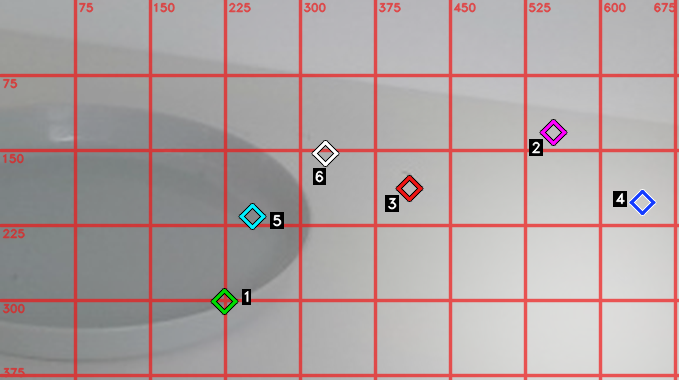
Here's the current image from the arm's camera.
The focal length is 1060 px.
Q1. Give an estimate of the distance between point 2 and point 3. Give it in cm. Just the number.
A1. 12.3

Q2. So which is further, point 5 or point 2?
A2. point 2

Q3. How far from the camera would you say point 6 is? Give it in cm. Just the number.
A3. 54.5

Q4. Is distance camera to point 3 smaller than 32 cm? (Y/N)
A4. N

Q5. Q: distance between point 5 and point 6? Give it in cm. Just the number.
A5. 8.5

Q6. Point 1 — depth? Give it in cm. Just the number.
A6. 41.2

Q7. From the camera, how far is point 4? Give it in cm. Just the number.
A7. 54.5

